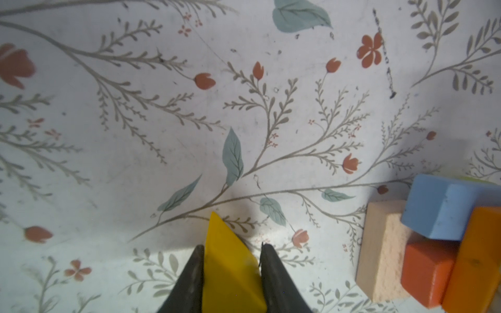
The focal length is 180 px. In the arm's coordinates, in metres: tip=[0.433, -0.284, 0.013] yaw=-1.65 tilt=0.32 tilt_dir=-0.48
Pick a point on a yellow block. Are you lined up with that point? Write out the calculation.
Yellow block: pixel (230, 268)
Going straight down, the gripper lands at: (234, 256)
Gap right in the picture ≈ -0.004 m
Gap up in the picture ≈ 0.007 m, ignoring height (the point only appears below the landing spot because of the viewpoint)
Picture right, in the arm's axes = (cos(yaw), sin(yaw)) = (cos(-1.65), sin(-1.65)) = (-0.079, -0.997)
Picture up, in the arm's axes = (-sin(yaw), cos(yaw)) = (0.997, -0.079)
Move = gap right * picture right + gap up * picture up = -0.004 * (-0.079, -0.997) + 0.007 * (0.997, -0.079) = (0.007, 0.003) m
Goal = tip + move = (0.433, -0.284) + (0.007, 0.003) = (0.440, -0.281) m
Length of the move = sqrt(0.007^2 + 0.003^2) = 0.008 m
Lined up (within 0.02 m)? 0.008 < 0.02, so yes
